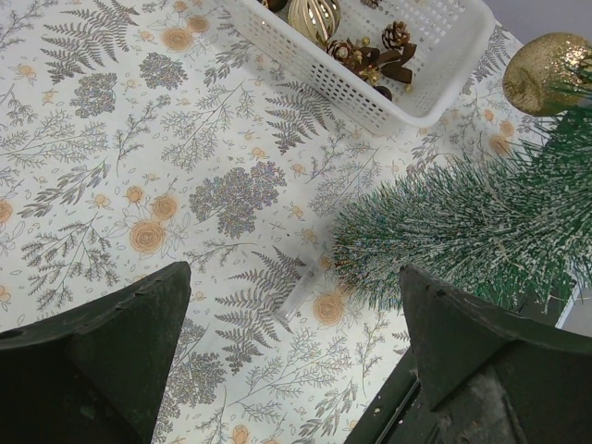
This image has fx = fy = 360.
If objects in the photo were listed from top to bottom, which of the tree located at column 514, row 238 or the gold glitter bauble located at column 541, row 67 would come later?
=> the tree
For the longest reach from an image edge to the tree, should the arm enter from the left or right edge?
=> left
